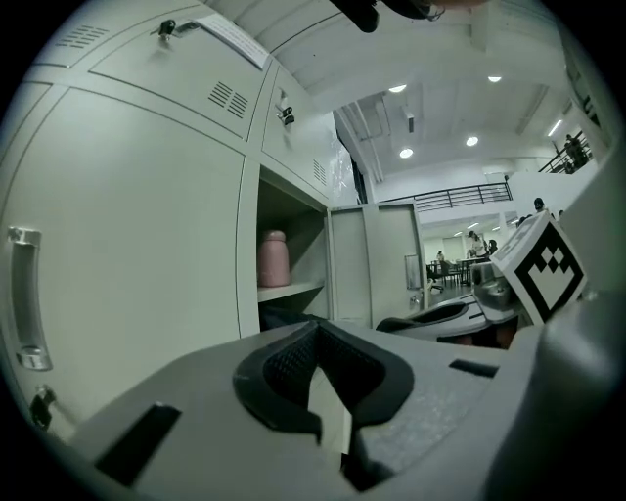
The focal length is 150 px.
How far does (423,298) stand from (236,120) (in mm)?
562

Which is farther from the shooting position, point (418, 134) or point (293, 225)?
point (418, 134)

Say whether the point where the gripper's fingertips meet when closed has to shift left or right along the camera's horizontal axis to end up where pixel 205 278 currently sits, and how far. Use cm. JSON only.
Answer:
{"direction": "left", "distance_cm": 12.3}

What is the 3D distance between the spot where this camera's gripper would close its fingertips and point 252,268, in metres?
0.123

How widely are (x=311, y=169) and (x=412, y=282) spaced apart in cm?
40.4

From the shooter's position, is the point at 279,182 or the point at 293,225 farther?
the point at 293,225

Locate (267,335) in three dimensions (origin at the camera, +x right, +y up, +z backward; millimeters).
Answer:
(-30, -56, -86)

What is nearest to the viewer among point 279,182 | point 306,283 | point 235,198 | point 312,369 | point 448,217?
point 312,369

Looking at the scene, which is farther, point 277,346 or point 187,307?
point 187,307

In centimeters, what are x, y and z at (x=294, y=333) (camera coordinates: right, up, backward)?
(-1.2, -5.4, -8.7)

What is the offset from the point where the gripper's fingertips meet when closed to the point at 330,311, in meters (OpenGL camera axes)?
(0.040, -0.134, -0.312)

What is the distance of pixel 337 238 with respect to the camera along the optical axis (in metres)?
0.421

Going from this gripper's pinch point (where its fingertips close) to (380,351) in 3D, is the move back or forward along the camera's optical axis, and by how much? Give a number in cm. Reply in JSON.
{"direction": "back", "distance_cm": 4.9}

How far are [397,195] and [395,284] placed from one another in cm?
684.6

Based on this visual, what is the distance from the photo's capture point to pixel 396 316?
34.8cm

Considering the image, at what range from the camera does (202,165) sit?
13.7 centimetres

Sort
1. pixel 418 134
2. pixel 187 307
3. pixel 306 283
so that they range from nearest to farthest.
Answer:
pixel 187 307 < pixel 306 283 < pixel 418 134

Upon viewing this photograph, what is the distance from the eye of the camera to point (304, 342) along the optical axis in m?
0.086

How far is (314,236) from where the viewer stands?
0.492 metres

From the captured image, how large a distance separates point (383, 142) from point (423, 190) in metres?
2.646

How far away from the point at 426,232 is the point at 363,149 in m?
4.064

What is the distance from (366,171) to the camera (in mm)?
5451

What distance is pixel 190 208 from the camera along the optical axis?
126mm

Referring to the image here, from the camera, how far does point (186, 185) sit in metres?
0.122

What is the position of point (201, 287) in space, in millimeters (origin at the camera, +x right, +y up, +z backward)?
(-118, -40, -130)

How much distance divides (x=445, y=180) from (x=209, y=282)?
7714 mm

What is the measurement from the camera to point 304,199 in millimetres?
345
